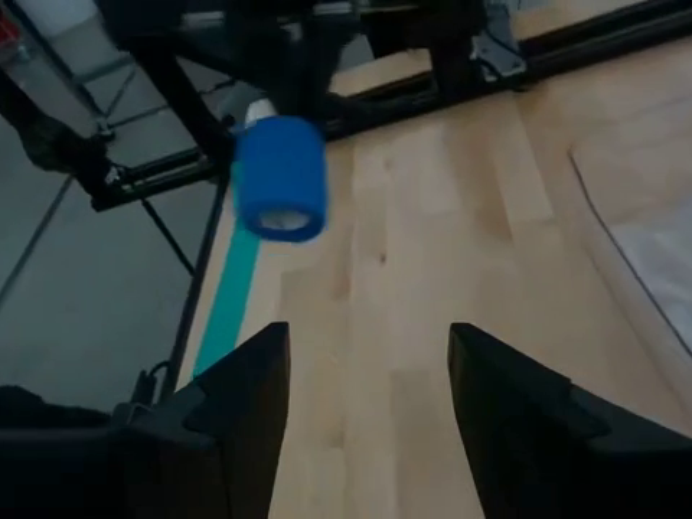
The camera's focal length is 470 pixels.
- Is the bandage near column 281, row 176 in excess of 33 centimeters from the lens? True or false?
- False
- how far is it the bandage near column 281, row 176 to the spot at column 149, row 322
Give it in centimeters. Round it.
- 167 centimeters
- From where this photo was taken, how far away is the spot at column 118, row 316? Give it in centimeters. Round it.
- 178 centimeters
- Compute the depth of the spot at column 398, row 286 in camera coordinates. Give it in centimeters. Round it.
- 49 centimeters
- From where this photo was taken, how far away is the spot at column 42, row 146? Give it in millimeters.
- 675 millimeters
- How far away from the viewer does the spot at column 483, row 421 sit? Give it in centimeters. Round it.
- 8 centimeters
